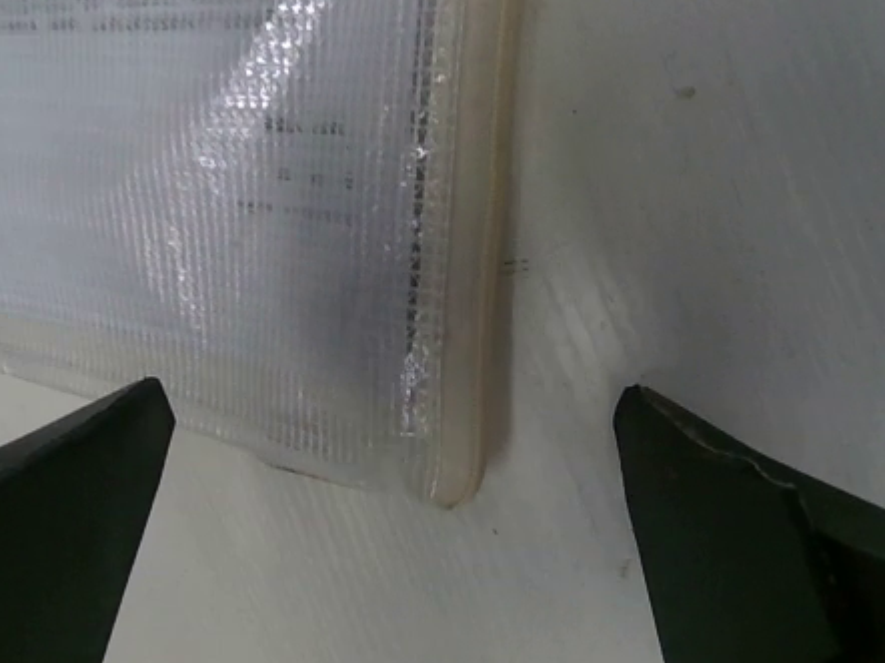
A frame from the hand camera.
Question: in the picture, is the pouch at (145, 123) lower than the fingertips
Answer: no

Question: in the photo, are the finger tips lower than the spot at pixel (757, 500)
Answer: no

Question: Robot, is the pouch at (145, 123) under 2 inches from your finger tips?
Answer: no

